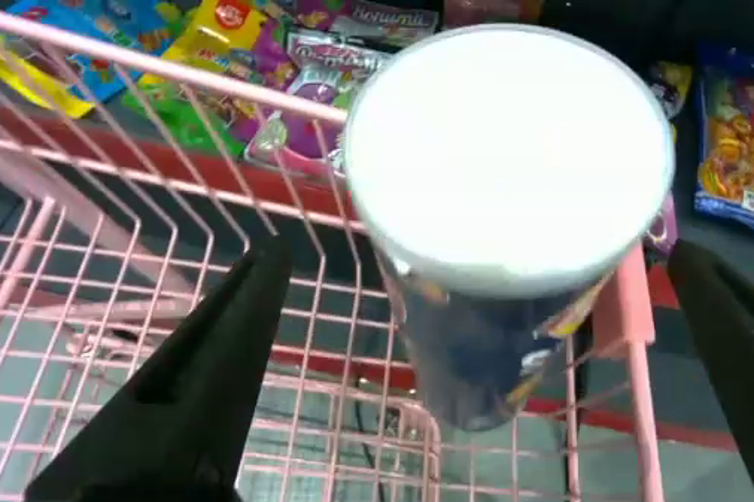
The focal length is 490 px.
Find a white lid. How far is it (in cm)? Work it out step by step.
Position in the image: (508, 142)
Edges: (344, 160), (672, 160)
Span in the image = 672 - 344 = 328 px
True span ~ 7.2 cm
Depth = focal length * true span / span in the image = 490 * 7.2 / 328 = 10.8 cm
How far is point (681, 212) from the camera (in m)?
0.49
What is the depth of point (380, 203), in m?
0.10
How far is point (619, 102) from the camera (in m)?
0.11
